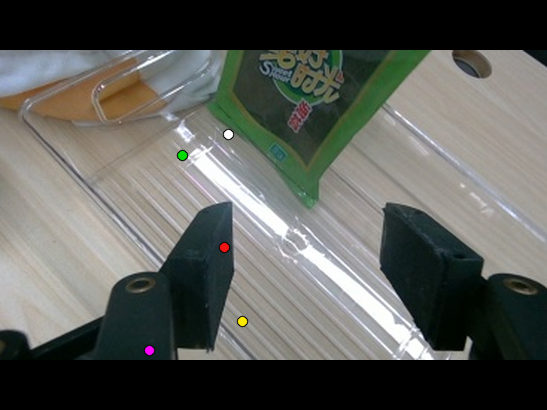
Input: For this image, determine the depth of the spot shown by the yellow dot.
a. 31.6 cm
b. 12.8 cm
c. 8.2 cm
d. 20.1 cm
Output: d
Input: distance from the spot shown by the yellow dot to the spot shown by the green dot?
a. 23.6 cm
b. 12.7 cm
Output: b
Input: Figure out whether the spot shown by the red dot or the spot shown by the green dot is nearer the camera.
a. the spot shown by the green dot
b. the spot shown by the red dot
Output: b
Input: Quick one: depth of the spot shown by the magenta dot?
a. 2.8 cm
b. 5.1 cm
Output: b
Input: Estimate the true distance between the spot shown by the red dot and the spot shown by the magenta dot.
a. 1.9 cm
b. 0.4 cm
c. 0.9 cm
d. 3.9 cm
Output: d
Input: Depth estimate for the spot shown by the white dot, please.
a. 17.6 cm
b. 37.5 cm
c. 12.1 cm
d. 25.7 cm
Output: d
